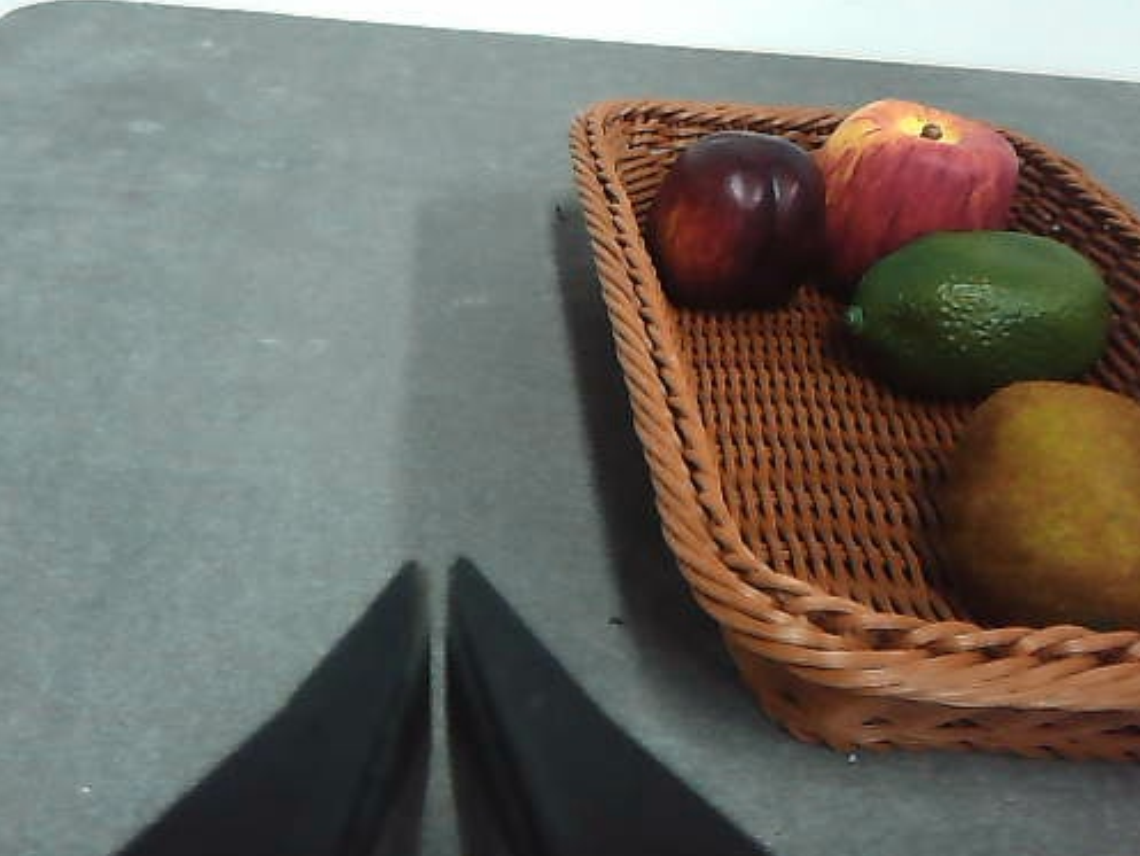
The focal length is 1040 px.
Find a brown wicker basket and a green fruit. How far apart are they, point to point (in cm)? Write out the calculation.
Brown wicker basket: at (797, 471), depth ≈ 31.3 cm
Green fruit: at (964, 315), depth ≈ 32.4 cm
Difference across the image ≈ 7.3 cm
Depth difference = 32.4 − 31.3 = 1.1 cm
Total distance = √(difference across the image² + depth difference²) = √(7.3² + 1.1²) = 7.4 cm
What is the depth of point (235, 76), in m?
0.599
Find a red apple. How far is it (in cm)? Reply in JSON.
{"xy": [914, 168], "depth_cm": 36.3}
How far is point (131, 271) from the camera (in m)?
0.404
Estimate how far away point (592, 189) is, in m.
0.359
